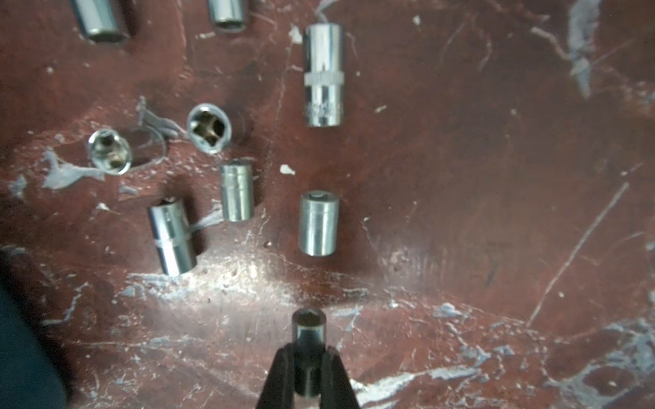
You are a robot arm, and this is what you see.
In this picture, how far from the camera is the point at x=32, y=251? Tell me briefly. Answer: Looking through the camera, the point at x=32, y=251 is about 4.1 in away.
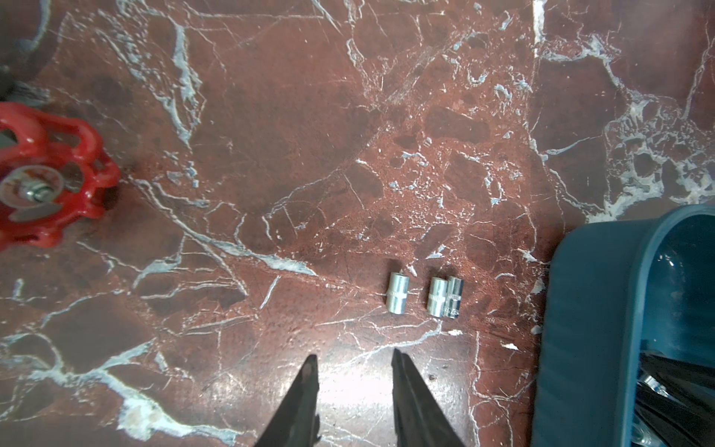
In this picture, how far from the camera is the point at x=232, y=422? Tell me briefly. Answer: Looking through the camera, the point at x=232, y=422 is about 6.1 in away.
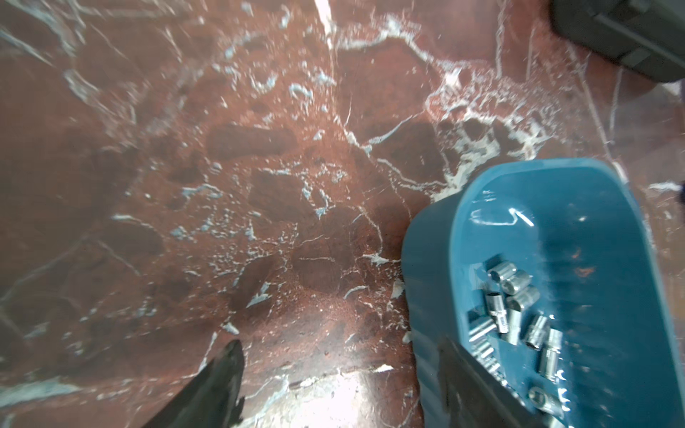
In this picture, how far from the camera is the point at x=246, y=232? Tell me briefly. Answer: Looking through the camera, the point at x=246, y=232 is about 5.7 in away.
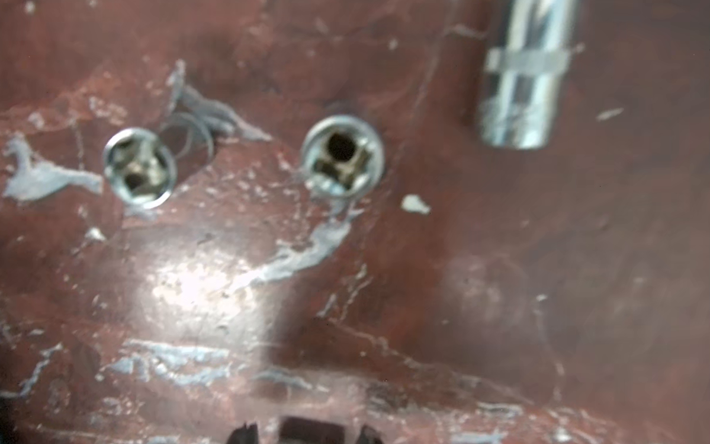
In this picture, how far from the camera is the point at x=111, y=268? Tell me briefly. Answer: Looking through the camera, the point at x=111, y=268 is about 3.7 in away.
